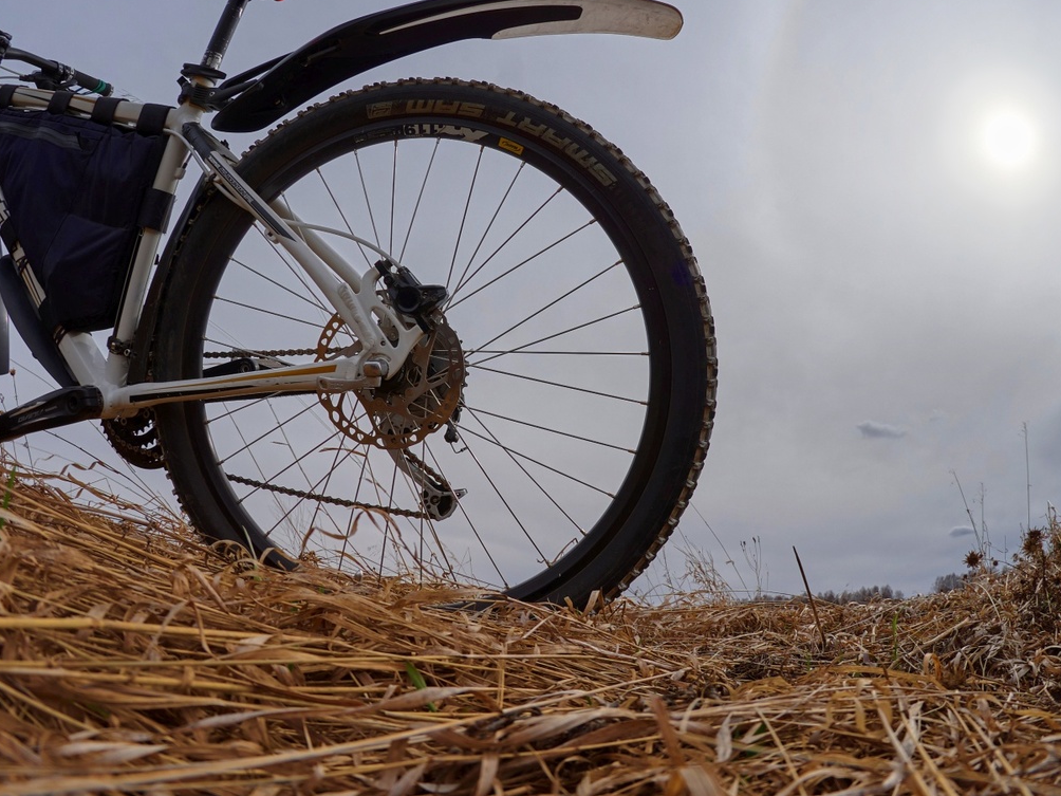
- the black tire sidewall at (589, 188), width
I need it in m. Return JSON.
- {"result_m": 0.71}
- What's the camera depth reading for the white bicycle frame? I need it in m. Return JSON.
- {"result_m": 1.49}
